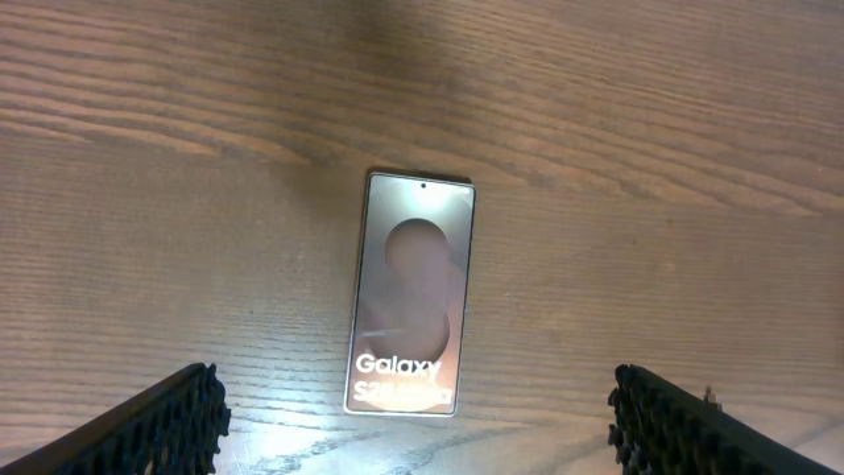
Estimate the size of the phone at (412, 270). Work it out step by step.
Real size ≈ 16.4 cm
Endpoints: (399, 415), (421, 177)
Size in pixels = √((421 - 399)² + (415 - 177)²) = 239 px
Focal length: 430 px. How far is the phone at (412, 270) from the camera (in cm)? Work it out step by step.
Depth = focal length × real size / size in pixels = 430 × 16.4 / 239 = 29.5 cm
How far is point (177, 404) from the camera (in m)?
0.080
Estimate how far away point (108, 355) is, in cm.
26.4
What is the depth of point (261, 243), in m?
0.285
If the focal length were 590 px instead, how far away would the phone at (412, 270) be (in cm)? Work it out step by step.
Depth = focal length × real size / size in pixels = 590 × 16.4 / 239 = 40.5 cm
